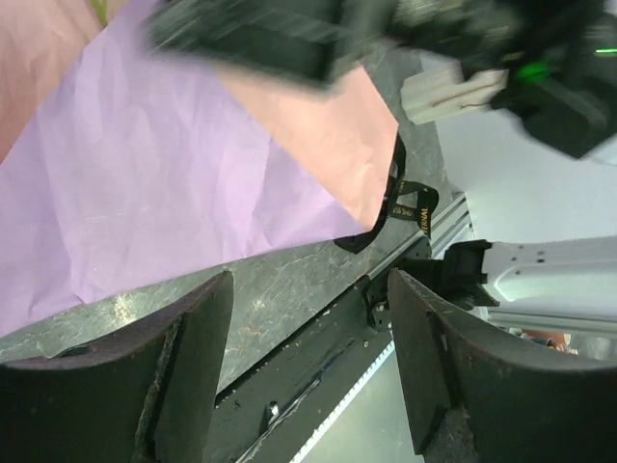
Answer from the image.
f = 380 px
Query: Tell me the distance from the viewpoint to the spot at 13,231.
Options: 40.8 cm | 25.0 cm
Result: 25.0 cm
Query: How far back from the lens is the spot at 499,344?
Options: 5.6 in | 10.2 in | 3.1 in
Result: 3.1 in
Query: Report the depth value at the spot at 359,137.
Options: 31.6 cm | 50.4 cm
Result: 50.4 cm
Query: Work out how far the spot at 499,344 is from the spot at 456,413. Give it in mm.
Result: 17 mm
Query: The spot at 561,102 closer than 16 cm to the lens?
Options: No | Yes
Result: No
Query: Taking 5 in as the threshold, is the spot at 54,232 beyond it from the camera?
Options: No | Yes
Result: Yes
